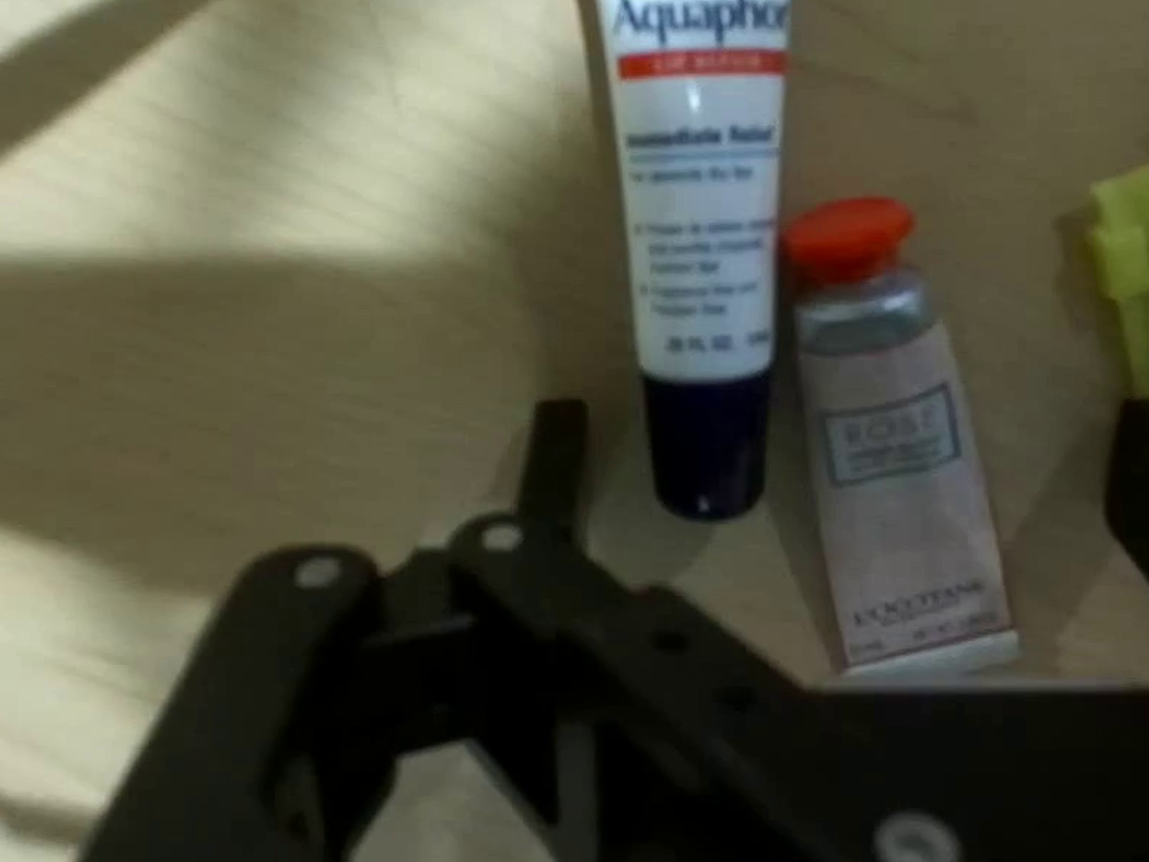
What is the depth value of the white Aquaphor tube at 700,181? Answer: 14 cm or so.
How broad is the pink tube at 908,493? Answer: My estimate is 2 cm.
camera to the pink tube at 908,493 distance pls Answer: I'd estimate 16 cm.
